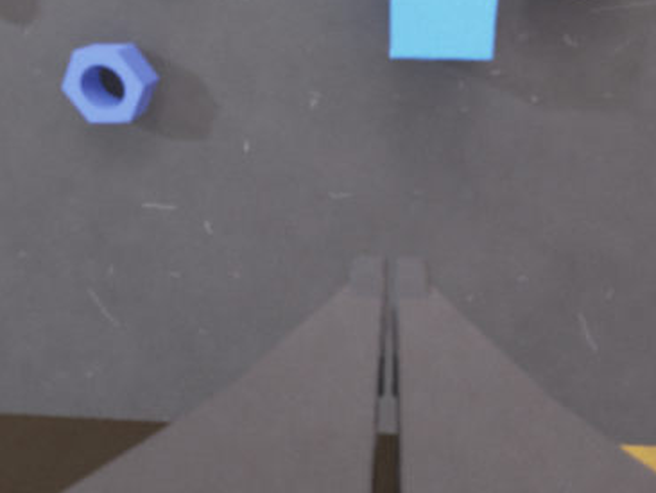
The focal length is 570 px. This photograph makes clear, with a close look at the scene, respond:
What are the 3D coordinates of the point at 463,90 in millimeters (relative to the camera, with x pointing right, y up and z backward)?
(51, 59, -202)

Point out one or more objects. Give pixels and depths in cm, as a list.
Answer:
- block (443, 2): 15.9 cm

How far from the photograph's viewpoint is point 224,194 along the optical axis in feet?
0.777

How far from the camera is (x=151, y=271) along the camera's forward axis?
0.260m

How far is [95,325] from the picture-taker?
0.279 metres

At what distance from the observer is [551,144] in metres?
0.208

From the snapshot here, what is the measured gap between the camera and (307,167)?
8.90 inches

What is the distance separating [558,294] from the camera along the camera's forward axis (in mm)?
241

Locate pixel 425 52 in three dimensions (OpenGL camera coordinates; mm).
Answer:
(31, 60, -167)

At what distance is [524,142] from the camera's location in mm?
209

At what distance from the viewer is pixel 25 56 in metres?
0.218
